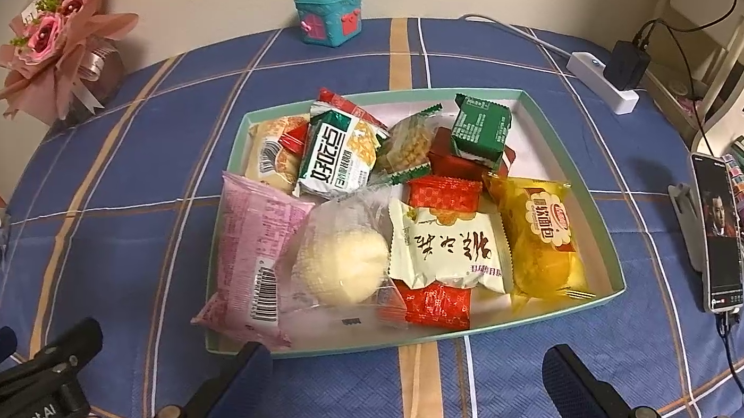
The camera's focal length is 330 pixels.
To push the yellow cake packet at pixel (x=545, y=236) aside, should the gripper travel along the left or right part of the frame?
right

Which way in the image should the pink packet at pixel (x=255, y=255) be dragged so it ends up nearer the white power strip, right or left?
right

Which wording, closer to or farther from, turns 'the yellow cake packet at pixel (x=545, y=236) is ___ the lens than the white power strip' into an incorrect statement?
farther from

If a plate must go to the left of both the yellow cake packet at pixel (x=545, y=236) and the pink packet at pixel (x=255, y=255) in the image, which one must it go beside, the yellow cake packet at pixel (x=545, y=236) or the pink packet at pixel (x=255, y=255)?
the pink packet

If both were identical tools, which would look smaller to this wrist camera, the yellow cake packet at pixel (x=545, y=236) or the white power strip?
the white power strip

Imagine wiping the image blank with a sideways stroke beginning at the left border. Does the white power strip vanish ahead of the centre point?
no

